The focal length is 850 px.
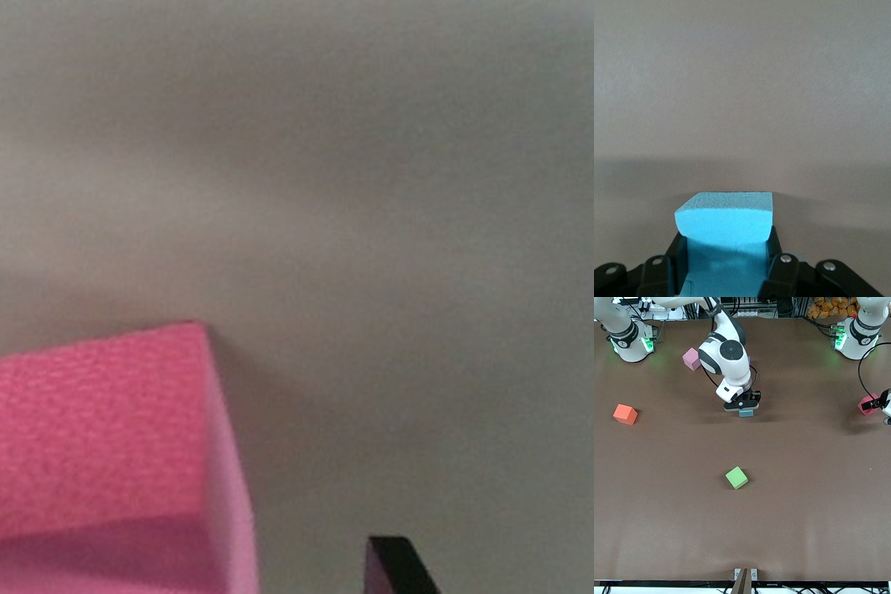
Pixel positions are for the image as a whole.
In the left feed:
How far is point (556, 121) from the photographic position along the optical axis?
177mm

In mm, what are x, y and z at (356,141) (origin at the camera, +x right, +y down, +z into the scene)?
(12, -32, 174)

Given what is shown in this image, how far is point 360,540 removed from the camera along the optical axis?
0.223 m

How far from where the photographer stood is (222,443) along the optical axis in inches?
6.92

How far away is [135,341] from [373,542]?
0.067m

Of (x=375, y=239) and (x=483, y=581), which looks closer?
(x=375, y=239)

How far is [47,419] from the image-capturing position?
6.35 inches

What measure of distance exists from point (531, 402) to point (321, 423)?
4.9 cm

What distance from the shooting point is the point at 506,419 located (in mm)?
210

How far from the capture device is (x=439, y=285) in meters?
0.192

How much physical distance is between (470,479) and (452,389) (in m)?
0.027

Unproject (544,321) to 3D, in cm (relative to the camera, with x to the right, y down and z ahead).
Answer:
(5.4, 0.5, 19.9)

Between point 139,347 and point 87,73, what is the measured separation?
5.9 cm

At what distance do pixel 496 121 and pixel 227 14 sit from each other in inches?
2.29

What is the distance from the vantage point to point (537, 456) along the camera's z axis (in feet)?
0.709

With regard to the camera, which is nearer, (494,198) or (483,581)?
(494,198)

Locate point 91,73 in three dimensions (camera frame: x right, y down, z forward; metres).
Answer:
(-0.040, -0.044, 0.161)

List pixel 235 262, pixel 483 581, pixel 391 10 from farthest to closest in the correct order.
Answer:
1. pixel 483 581
2. pixel 235 262
3. pixel 391 10

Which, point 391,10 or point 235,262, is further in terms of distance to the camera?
point 235,262

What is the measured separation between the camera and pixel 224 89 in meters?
0.166

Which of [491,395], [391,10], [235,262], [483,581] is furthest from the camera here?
[483,581]

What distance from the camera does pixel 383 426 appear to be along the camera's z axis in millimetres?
207

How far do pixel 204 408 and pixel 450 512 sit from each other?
8.8 cm
